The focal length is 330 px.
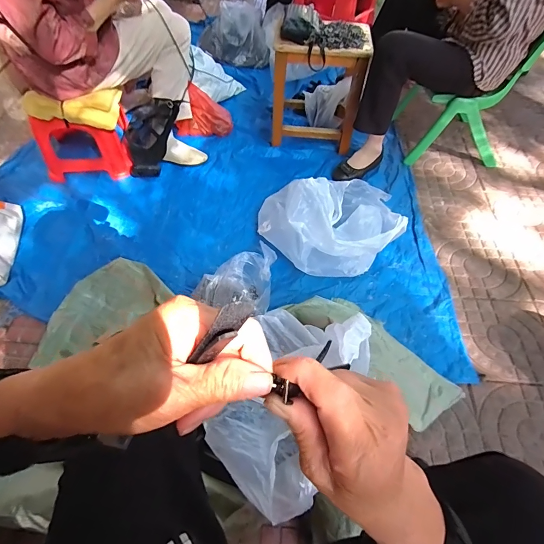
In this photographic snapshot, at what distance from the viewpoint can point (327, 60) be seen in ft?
3.544

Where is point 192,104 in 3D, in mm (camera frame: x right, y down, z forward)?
(-316, -665, 1331)

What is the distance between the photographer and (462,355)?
2.875ft

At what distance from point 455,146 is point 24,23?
1482 mm

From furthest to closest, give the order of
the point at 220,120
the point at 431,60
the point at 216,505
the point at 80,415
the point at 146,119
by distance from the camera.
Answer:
the point at 220,120 > the point at 146,119 > the point at 431,60 > the point at 216,505 > the point at 80,415

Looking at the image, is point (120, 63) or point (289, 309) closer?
point (289, 309)

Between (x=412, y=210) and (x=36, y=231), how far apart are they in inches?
49.87

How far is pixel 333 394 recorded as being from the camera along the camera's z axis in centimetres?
17.3

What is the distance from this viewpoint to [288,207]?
3.242 feet

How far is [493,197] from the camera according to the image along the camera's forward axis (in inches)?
48.51

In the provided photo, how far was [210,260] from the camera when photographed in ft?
3.482

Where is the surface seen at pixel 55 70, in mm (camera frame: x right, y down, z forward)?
(-605, -562, 935)

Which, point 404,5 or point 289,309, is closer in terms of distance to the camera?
point 289,309

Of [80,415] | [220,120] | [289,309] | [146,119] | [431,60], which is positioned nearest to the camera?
[80,415]

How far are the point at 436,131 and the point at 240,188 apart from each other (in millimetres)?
742

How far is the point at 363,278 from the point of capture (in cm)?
103.0

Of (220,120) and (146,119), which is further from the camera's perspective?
(220,120)

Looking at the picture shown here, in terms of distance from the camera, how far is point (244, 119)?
1.457m

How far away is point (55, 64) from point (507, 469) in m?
1.262

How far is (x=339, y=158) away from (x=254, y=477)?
1165mm

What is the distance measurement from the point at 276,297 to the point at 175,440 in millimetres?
613

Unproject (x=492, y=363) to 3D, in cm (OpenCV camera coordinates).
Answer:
(56.7, 23.5, 86.0)

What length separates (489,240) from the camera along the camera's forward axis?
1.116m
